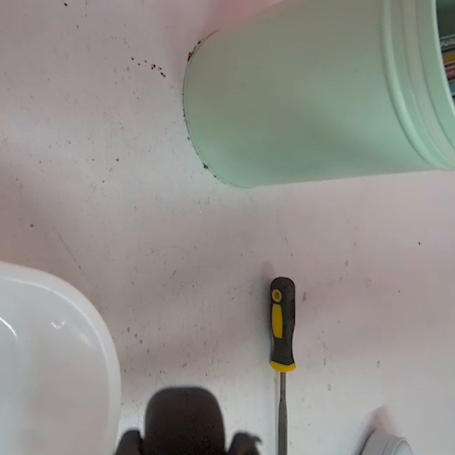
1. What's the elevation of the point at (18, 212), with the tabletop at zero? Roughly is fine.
0 cm.
